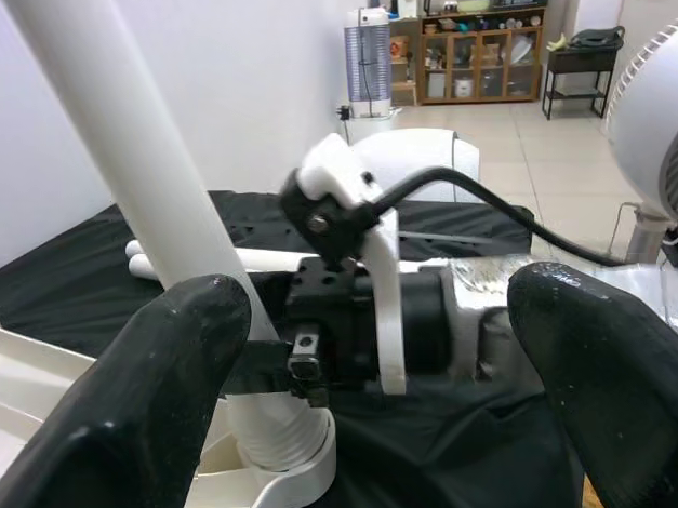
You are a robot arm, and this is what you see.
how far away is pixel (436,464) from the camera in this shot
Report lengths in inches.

Around 10.7 inches.

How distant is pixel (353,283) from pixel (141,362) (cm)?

About 14.6 centimeters.

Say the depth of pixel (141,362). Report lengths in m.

Close to 0.063 meters.

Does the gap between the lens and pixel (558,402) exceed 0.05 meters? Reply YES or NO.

YES

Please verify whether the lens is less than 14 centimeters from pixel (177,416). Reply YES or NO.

YES

